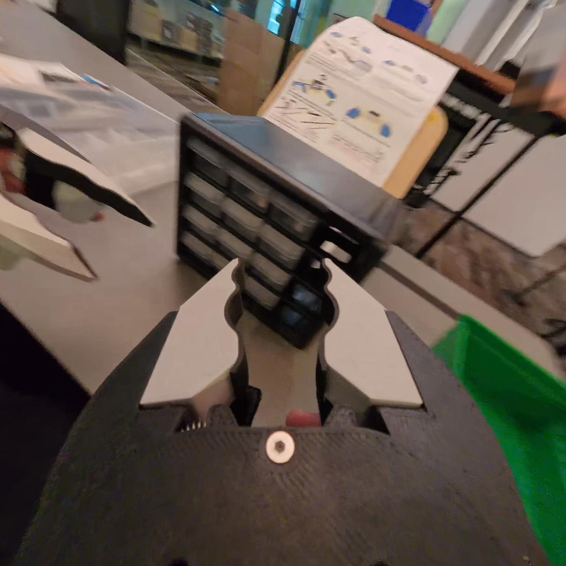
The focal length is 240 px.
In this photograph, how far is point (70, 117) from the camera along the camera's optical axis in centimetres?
47.5

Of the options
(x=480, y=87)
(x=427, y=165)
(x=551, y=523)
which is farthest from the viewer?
(x=427, y=165)

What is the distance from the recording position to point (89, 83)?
0.73 metres

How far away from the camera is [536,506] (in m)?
0.32

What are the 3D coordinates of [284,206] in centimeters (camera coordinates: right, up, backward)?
(0.1, 8.0, -25.0)

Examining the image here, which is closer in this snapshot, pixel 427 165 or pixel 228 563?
pixel 228 563

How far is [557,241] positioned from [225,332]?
5362 millimetres

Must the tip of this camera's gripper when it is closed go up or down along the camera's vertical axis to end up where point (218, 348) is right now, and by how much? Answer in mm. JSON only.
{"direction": "down", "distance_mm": 36}

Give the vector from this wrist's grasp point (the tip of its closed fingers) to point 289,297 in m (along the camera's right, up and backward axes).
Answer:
(0.008, -0.034, -0.178)

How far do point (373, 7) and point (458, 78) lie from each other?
373.7cm

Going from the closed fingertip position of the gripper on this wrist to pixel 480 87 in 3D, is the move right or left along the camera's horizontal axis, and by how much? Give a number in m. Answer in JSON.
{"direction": "right", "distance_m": 1.061}

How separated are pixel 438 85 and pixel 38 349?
2.621ft

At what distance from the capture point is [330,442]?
50 millimetres

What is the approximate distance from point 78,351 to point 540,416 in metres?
0.69

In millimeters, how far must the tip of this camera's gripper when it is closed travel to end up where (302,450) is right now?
114

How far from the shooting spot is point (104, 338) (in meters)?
0.28

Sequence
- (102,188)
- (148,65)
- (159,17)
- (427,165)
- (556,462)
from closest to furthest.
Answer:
(102,188) → (556,462) → (427,165) → (148,65) → (159,17)

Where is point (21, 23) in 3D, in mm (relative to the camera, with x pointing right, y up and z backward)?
(-946, 939, -858)

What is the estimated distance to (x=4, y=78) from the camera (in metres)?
0.51

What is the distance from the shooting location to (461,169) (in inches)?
141.65

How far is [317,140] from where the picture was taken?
0.48m

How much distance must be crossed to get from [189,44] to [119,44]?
15.148 ft

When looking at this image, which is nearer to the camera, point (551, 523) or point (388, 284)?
point (551, 523)

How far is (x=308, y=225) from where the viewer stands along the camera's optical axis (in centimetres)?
25.2

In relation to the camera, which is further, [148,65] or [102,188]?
[148,65]

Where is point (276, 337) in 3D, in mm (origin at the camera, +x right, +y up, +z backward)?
(-10, -84, -368)

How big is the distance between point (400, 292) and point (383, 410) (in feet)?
1.88
